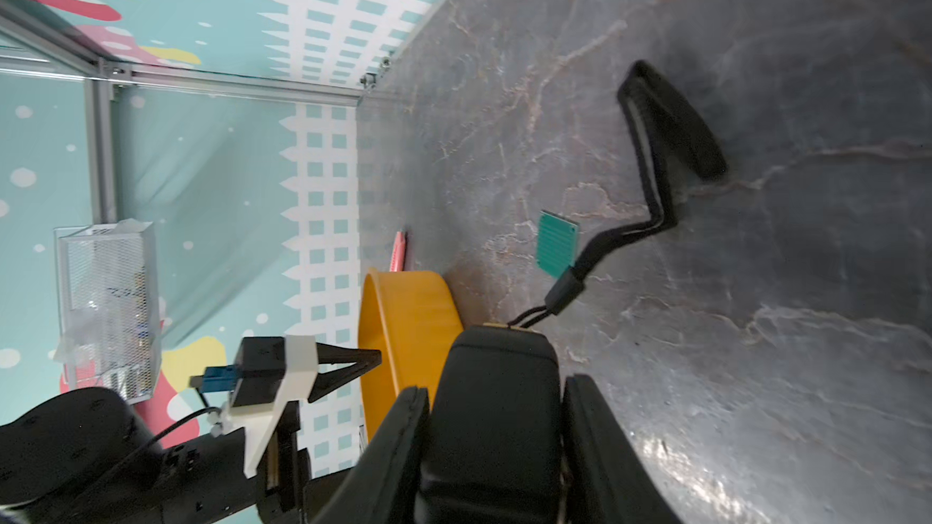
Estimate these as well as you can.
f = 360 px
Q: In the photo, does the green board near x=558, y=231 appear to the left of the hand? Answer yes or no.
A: no
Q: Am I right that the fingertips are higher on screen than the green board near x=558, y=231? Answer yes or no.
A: no
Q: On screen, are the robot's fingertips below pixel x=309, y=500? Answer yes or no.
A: no
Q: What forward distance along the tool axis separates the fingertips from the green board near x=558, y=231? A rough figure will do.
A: 10 centimeters
